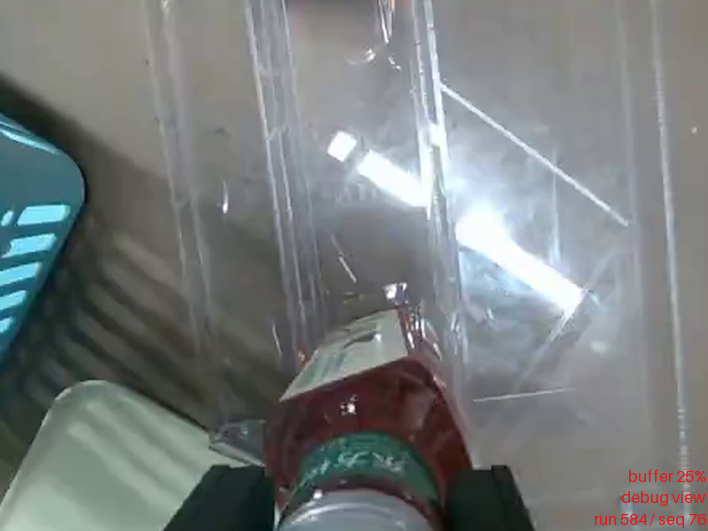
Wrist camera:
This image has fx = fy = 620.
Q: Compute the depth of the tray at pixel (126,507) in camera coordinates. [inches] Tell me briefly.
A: Roughly 16.1 inches from the viewpoint.
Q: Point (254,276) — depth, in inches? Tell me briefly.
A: 15.5 inches or so.
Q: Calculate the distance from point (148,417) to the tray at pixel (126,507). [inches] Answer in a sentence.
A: It comes to 2.5 inches.
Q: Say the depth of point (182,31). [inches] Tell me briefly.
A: Close to 15.2 inches.
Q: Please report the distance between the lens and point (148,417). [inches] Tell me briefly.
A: About 15.9 inches from the camera.
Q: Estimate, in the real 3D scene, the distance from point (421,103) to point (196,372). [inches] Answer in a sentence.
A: My estimate is 8.6 inches.
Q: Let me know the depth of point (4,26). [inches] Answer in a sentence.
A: Point (4,26) sits about 15.6 inches away.
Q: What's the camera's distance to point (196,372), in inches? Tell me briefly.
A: Maybe 15.8 inches.
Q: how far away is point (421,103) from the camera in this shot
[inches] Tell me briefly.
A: 14.8 inches from the camera.
